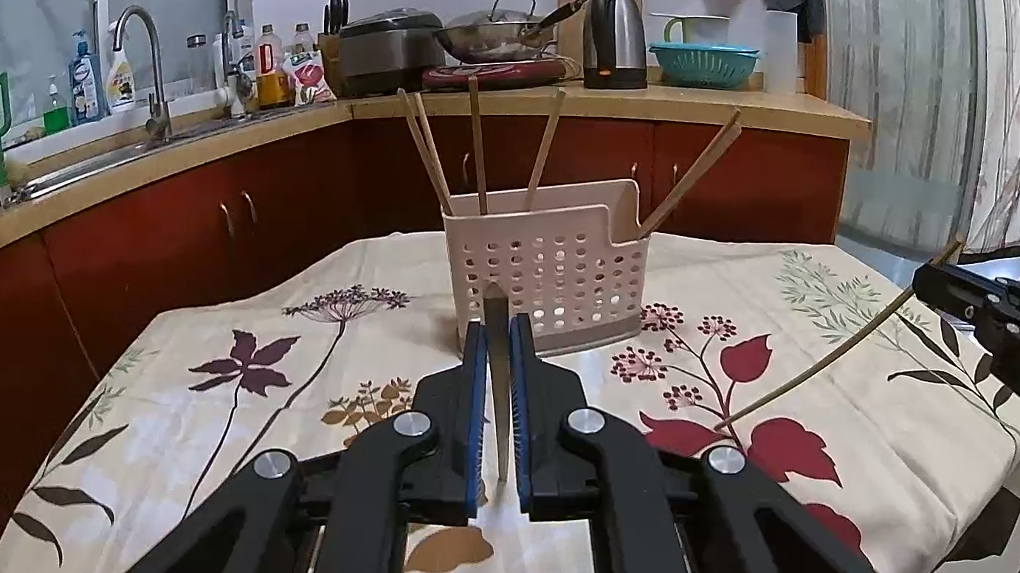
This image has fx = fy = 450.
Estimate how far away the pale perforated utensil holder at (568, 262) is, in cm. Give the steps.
True span: about 17.9 cm
Edge pixels: (452, 279), (645, 260)
Apparent span = sqrt((645 - 452)^2 + (279 - 260)^2) = 194 px
Depth = focal length * true span / apparent span = 450 * 17.9 / 194 = 41.5 cm
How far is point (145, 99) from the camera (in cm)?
102.4
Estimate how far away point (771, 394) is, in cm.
32.0
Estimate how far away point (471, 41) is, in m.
1.074
